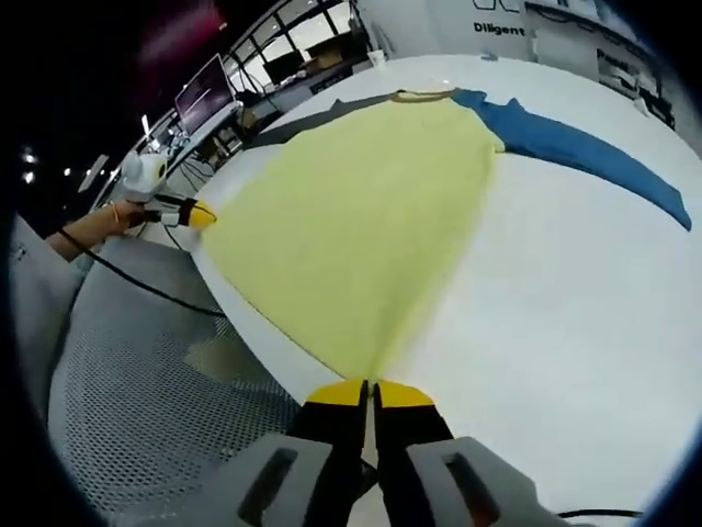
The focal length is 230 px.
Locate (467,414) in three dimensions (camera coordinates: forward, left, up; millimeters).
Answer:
(95, -54, -73)

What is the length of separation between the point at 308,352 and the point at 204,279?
205 millimetres

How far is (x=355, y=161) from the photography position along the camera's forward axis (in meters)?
0.248

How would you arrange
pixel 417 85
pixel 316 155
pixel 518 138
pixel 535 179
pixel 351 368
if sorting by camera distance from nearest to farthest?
pixel 351 368 → pixel 535 179 → pixel 518 138 → pixel 316 155 → pixel 417 85

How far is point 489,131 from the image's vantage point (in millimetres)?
201

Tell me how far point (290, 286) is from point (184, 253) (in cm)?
28.7

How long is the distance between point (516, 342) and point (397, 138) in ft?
0.825

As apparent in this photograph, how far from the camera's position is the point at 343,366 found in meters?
0.135

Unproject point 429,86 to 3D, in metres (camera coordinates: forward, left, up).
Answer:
(0.358, -0.138, 0.399)

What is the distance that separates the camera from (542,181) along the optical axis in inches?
5.92

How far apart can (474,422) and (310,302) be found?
134 millimetres

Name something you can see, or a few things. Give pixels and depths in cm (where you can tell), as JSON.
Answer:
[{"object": "yellow shirt", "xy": [351, 231], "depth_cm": 18.9}, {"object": "black cable", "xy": [143, 286]}, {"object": "white table", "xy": [569, 296]}]

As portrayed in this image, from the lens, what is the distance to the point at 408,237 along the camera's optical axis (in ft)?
0.542

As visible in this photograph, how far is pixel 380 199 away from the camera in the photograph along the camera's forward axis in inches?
7.78

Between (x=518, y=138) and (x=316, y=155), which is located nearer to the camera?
(x=518, y=138)

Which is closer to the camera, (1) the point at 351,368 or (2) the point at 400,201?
(1) the point at 351,368

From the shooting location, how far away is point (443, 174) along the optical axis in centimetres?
18.9

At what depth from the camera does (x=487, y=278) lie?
130mm
